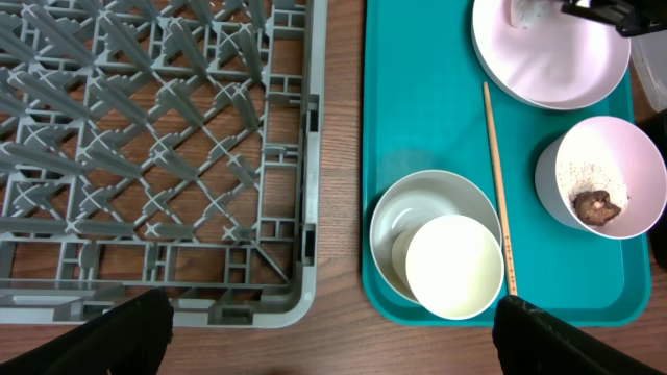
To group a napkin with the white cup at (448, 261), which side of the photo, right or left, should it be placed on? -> right
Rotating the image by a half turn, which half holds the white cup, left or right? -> left
